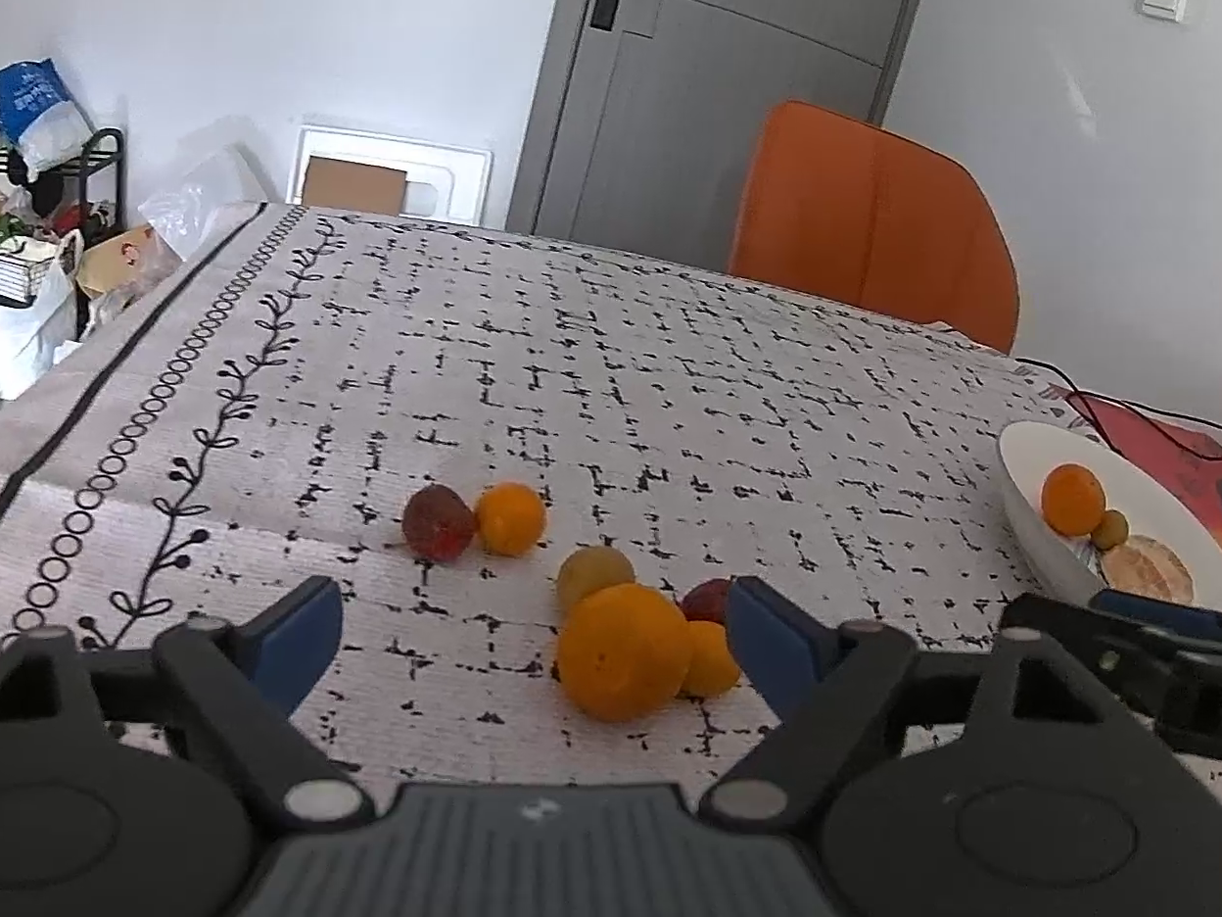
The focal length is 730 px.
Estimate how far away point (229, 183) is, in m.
1.448
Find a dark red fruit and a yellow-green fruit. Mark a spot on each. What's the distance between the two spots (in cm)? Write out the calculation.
Dark red fruit: pixel (437, 522), depth ≈ 23.4 cm
Yellow-green fruit: pixel (592, 573), depth ≈ 22.4 cm
Difference across the image ≈ 5.2 cm
Depth difference = 23.4 - 22.4 = 1.0 cm
Total distance = √(difference across the image² + depth difference²) = √(5.2² + 1.0²) = 5.3 cm
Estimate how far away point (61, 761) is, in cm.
5.6
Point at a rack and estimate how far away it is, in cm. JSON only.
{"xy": [118, 188], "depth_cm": 158.9}
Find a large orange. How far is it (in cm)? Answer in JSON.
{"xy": [622, 663], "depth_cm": 18.9}
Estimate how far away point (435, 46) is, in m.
1.525
